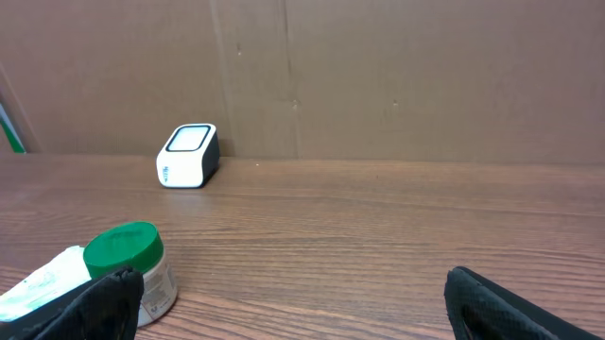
Input: Imagine arms parked at each side of the frame. Which arm, right or left, would need to stretch more to reach the green-lidded jar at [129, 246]?
Output: right
Input: Which image half, right or left, should the arm drop a lid in so it is on the other side from the green-lidded jar?
Output: right
Input: Would a camera move just long enough to touch the white barcode scanner be too short to touch the green-lidded jar?
Output: no
Input: Towing the green-lidded jar and the white barcode scanner away from the lens together, is the green-lidded jar the trailing one?
Output: yes
